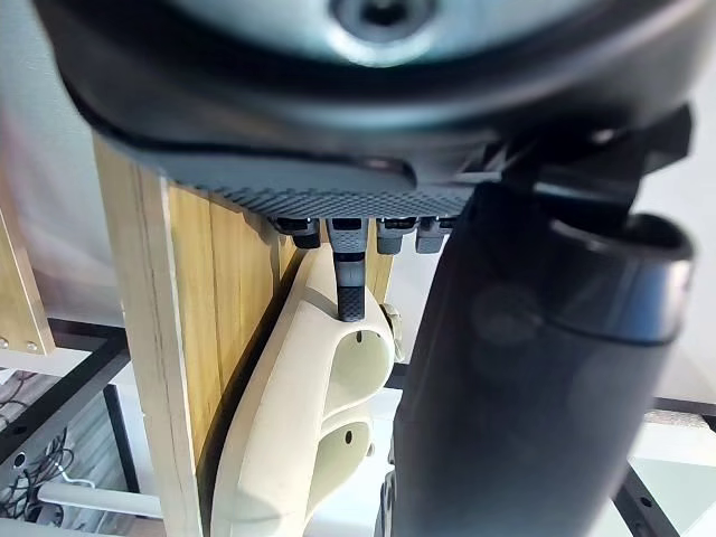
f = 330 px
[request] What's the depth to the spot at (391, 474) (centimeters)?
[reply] 8.1 cm
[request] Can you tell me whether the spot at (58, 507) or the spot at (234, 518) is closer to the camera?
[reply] The spot at (234, 518)
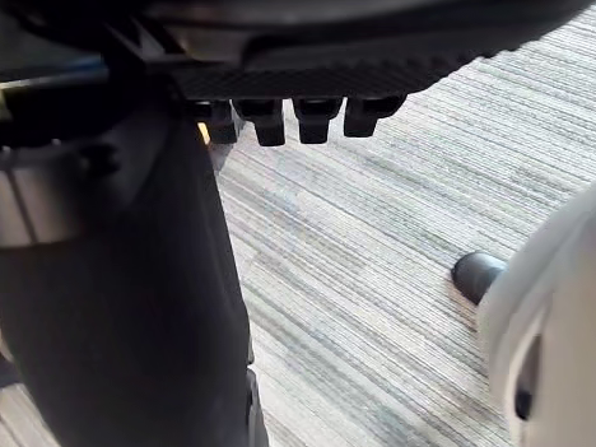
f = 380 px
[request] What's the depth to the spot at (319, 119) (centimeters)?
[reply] 11.6 cm
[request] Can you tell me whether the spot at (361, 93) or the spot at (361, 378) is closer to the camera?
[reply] The spot at (361, 93)
